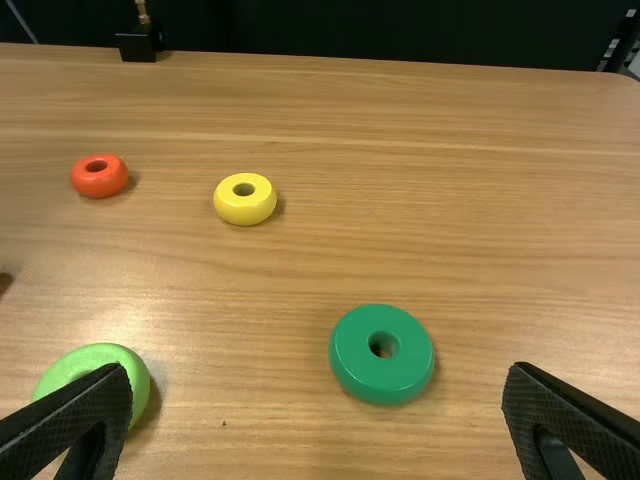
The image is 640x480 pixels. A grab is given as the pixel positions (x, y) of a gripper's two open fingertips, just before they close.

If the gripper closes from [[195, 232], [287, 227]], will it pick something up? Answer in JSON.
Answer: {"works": false, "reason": "slips"}

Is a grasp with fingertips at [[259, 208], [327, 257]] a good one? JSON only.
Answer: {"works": false, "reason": "finger_hits_object"}

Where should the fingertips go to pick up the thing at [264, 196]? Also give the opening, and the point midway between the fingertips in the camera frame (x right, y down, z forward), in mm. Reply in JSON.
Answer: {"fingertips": [[202, 209], [289, 201]], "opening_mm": 69, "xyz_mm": [-53, -29, 310]}

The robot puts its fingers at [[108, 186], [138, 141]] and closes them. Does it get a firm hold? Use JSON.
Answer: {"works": false, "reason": "finger_hits_object"}

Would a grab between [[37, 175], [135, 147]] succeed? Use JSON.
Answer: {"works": false, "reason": "misses"}

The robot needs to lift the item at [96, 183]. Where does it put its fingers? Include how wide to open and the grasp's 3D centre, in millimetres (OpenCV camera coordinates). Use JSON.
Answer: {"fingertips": [[60, 195], [142, 171]], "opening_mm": 65, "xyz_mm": [-177, -50, 324]}

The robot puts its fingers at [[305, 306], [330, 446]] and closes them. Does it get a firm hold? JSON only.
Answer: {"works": false, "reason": "slips"}

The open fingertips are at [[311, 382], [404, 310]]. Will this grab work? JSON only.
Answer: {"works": true}

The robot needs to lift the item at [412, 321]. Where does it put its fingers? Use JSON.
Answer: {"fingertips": [[313, 336], [448, 386]]}

